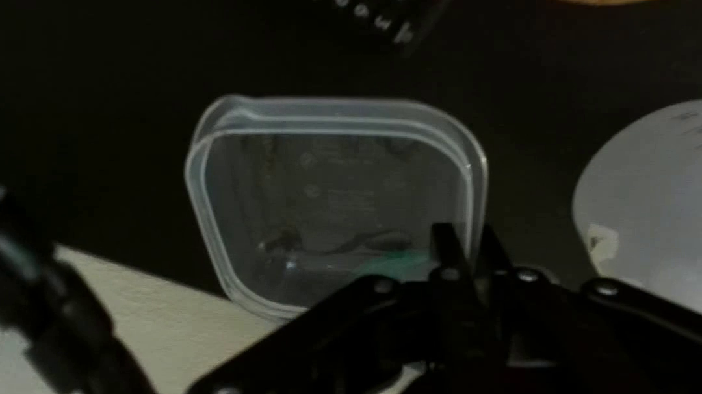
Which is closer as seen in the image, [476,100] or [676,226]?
[676,226]

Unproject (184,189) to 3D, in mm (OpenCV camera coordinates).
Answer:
(-82, -3, 242)

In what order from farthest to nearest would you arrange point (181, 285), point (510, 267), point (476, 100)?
point (181, 285) > point (476, 100) > point (510, 267)

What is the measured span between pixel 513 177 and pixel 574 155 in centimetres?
3.3

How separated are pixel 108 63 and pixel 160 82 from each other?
0.79 inches

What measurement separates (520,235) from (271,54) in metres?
0.182

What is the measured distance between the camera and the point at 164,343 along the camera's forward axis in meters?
0.321

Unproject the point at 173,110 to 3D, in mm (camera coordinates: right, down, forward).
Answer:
(-77, -38, 213)

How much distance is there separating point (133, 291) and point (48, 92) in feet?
0.423

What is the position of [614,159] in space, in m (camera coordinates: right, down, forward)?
(0.133, -0.019, 0.234)

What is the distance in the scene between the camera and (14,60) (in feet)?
0.635

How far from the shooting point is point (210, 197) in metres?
0.165

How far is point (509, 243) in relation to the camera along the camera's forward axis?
29.1 cm

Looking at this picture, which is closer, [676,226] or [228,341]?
[676,226]

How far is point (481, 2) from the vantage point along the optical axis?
192mm

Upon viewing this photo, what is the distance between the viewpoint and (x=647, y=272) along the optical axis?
19.2cm

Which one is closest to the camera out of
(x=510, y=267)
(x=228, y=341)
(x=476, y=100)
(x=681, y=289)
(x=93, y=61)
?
(x=510, y=267)

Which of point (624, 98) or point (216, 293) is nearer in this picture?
point (624, 98)

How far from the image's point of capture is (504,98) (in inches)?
8.75

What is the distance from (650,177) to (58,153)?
26.8cm

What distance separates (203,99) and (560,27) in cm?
15.7

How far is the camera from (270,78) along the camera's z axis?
20.6 centimetres

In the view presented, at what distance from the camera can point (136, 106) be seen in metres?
0.210
